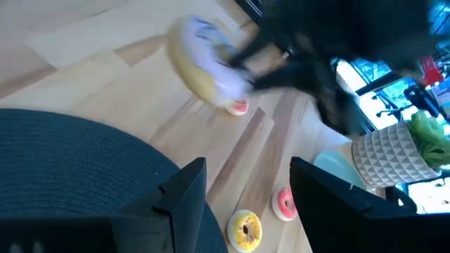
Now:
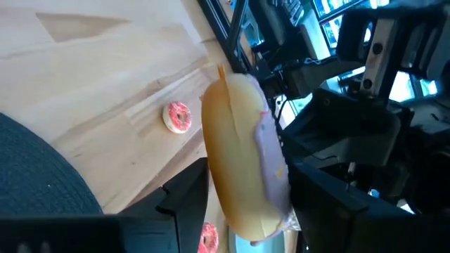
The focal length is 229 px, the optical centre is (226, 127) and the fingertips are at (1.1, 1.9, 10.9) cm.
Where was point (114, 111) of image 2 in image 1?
[184, 108]
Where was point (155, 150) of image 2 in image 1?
[224, 132]
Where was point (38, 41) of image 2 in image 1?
[120, 70]
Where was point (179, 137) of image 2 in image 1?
[241, 119]
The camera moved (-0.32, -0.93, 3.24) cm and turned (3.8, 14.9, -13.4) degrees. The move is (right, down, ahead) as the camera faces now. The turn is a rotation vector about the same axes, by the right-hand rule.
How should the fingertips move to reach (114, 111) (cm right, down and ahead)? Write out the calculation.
Match in image 1: (184, 108)
Lens distortion: small
Without the rotation = (184, 108) rotated by (-3.8, -14.9, 13.4) degrees = (123, 105)
Shift in x = 123 - 114 = 9 px, too small to triangulate
Depth by eye: about 26.8 cm
Right of the camera: about -13.3 cm
Down from the camera: about -1.8 cm
Offset = (right, down, depth) - fingertips = (-13.3, -1.8, 26.8) - (1.1, 1.9, 10.9) = (-14.4, -3.7, 15.9) cm
Between the fingers? no
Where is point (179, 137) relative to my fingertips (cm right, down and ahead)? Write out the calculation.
Match in image 1: (241, 119)
Lens distortion: small
Without the rotation = (241, 119) rotated by (-3.8, -14.9, 13.4) degrees = (181, 131)
Shift in y = 131 - 137 = -6 px, too small to triangulate
Depth by eye: about 34.7 cm
Right of the camera = (x - centre x) * depth / focal length = (179 - 226) * 34.7 / 229 = -7.1 cm
Down from the camera = (y - centre y) * depth / focal length = (137 - 127) * 34.7 / 229 = 1.5 cm
Offset = (right, down, depth) - fingertips = (-7.1, 1.5, 34.7) - (1.1, 1.9, 10.9) = (-8.2, -0.4, 23.8) cm
Between the fingers? no
